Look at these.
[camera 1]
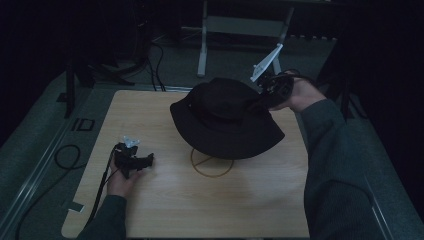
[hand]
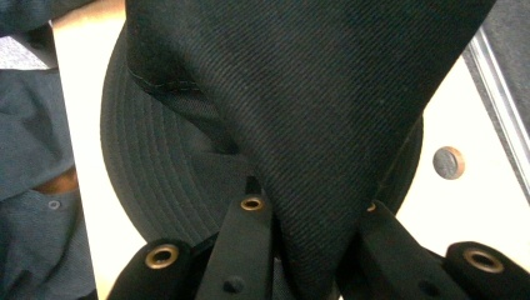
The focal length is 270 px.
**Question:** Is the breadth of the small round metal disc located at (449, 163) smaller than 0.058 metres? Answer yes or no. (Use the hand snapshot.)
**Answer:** Yes.

